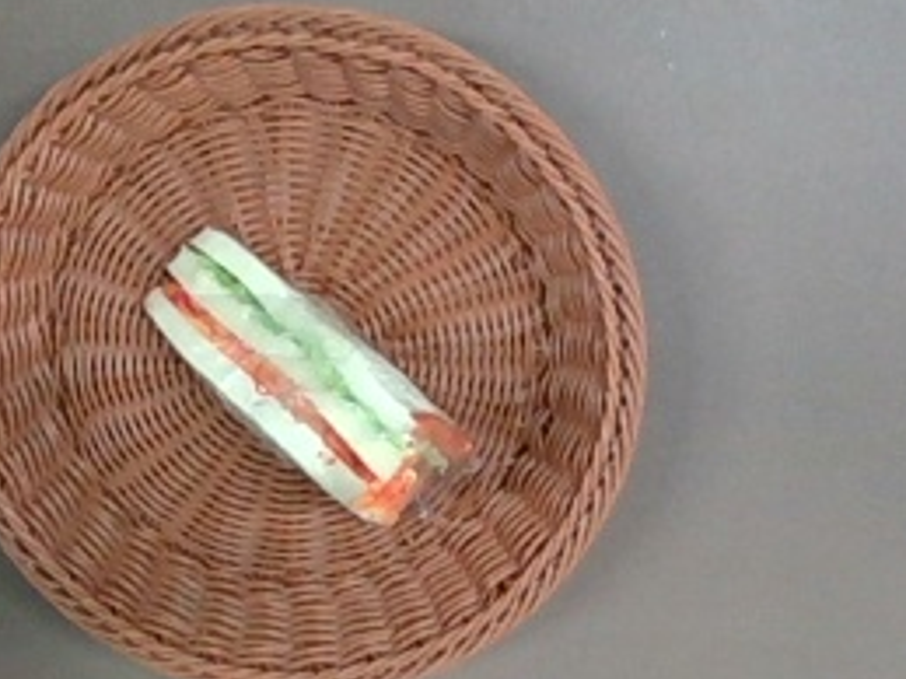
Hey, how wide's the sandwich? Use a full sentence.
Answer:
The real width of the sandwich is roughly 5.2 centimeters.
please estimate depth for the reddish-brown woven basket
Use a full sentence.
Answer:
The camera sees the reddish-brown woven basket at a depth of 60.4 centimeters.
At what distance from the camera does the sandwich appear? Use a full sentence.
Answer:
The sandwich is at a depth of 52.6 centimeters.
